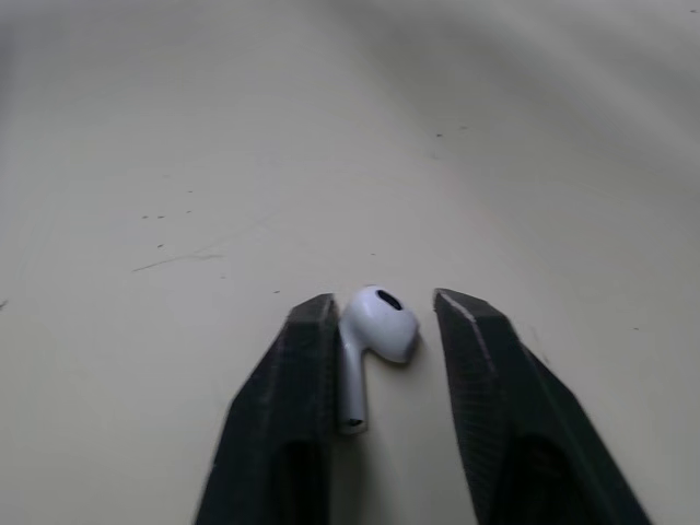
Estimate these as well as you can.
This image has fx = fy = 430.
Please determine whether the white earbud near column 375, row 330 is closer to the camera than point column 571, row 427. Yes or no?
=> no
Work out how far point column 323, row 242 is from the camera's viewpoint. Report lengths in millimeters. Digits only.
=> 115
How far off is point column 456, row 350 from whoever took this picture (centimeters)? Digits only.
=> 8.4
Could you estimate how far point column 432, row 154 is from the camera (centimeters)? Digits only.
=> 13.5
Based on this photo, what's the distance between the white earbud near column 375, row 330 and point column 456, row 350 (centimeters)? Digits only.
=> 1.8
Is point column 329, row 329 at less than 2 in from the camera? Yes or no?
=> no
